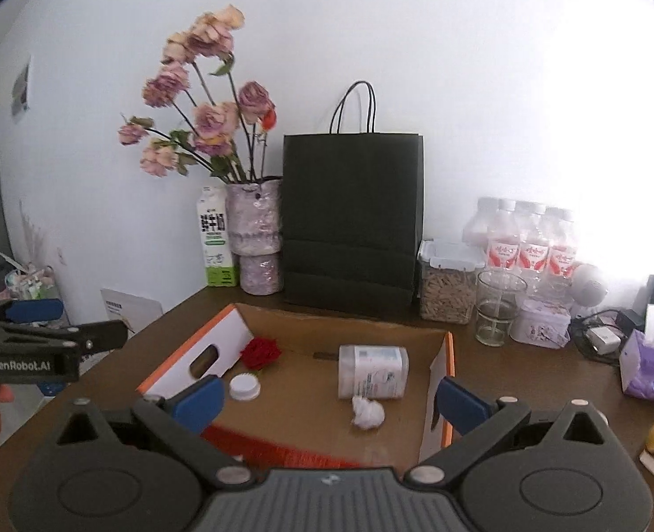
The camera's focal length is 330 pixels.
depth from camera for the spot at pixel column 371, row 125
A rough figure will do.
That's 24 inches.

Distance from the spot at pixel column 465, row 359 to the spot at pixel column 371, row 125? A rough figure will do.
It comes to 18 inches.

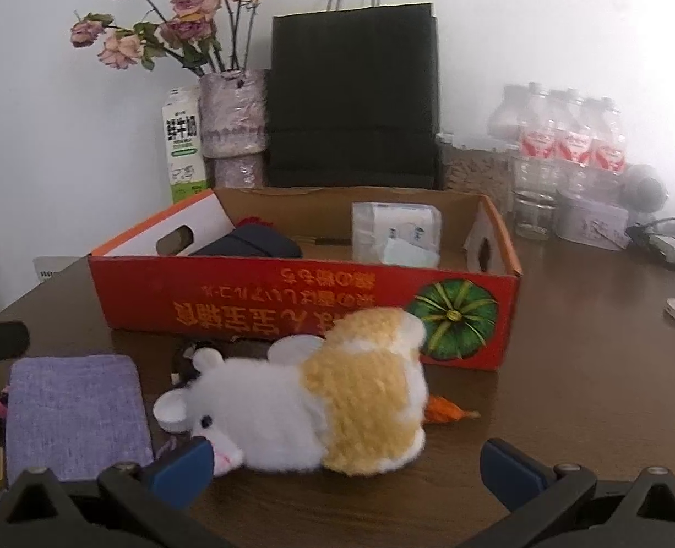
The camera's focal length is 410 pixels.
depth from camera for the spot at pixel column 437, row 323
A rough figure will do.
That's 10 inches.

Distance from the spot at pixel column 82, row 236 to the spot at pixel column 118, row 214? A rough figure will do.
It comes to 7 inches.

